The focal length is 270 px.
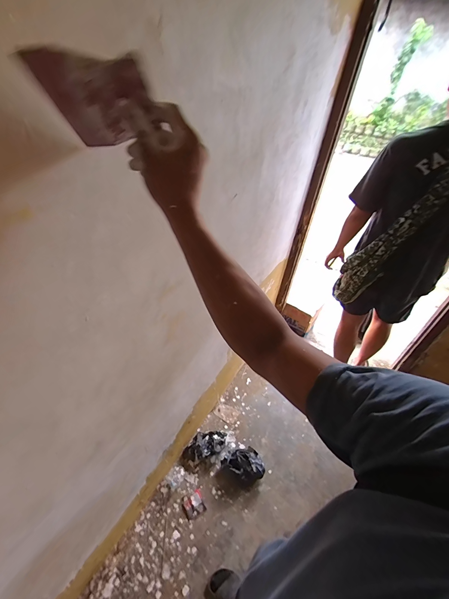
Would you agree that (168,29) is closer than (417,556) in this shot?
No

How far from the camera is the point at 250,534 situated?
1.14 m

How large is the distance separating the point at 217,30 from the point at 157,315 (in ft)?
1.84

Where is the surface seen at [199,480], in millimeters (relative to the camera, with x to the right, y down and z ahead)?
(-116, 832, 1265)

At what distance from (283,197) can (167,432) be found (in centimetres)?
101.0

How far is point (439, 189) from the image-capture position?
923mm

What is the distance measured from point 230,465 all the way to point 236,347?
1147 millimetres

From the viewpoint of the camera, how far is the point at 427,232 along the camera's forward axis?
3.389 feet

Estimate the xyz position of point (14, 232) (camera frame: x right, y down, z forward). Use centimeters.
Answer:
(-25.1, -8.1, 33.0)

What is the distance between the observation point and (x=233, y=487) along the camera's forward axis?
1.26m

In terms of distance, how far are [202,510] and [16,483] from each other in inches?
36.88

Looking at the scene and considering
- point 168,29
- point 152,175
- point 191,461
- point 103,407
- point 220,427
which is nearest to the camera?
point 152,175

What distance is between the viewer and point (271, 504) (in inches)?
48.53

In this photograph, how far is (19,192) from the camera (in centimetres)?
31.7

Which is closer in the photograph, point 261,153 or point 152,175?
point 152,175

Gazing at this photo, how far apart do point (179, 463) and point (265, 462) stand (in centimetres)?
41.4

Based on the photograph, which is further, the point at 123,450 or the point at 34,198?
the point at 123,450

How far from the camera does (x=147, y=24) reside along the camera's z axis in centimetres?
35.2

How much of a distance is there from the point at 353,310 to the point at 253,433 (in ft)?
2.77

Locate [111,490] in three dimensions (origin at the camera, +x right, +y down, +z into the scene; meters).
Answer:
(-0.354, 0.598, 0.859)

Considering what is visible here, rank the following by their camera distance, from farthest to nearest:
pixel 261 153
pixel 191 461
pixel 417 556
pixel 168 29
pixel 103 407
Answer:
pixel 191 461
pixel 261 153
pixel 103 407
pixel 168 29
pixel 417 556

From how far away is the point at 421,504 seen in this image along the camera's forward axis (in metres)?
0.19

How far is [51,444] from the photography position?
51.3cm
